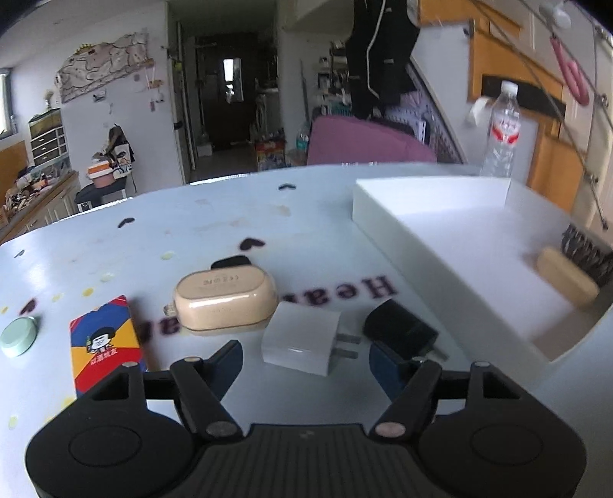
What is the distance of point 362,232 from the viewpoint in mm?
305

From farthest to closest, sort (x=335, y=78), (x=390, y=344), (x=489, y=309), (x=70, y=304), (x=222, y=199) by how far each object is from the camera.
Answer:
(x=335, y=78)
(x=222, y=199)
(x=70, y=304)
(x=390, y=344)
(x=489, y=309)

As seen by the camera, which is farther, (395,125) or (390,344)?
(395,125)

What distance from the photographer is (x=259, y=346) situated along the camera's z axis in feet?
0.61

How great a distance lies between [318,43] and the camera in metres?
1.84

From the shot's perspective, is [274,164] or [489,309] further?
[274,164]

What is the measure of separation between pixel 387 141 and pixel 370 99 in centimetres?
31.5

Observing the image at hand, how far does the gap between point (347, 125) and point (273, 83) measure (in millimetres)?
2686

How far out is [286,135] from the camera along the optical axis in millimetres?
2473

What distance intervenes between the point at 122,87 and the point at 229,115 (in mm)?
2148

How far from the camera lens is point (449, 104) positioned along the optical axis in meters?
0.60

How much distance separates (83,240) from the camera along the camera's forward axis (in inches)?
12.38

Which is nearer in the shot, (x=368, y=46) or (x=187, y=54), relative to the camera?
(x=368, y=46)

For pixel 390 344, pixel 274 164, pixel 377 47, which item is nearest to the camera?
pixel 390 344

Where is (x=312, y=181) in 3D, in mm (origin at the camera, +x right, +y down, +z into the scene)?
(12, -154, 433)

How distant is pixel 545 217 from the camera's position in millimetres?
310

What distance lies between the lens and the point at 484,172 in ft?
1.37

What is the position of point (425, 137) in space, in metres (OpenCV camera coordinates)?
(0.375, -0.440, 0.756)

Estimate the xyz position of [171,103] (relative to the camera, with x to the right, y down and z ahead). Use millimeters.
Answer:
(-1139, -1504, 1921)

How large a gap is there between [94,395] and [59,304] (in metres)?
0.24

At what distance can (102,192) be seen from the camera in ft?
5.11

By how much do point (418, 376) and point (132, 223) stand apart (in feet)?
1.30

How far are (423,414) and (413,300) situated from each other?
0.16 m
